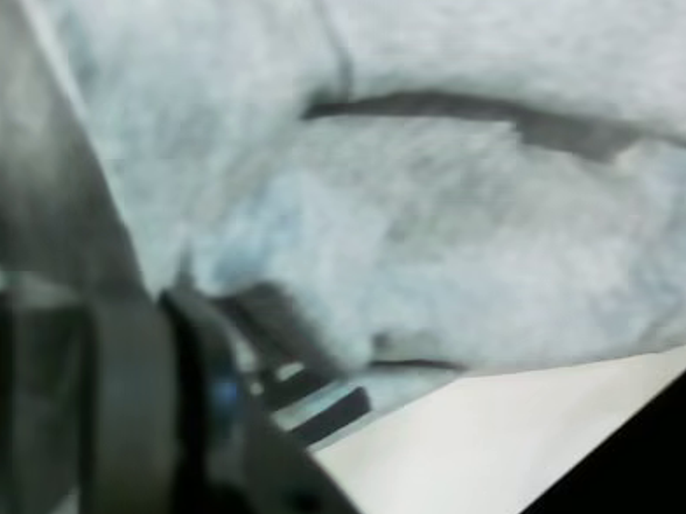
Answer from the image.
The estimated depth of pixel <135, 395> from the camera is 0.092 meters.
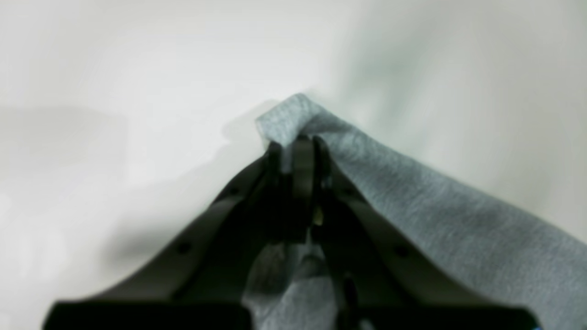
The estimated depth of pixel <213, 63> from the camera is 0.112 meters.
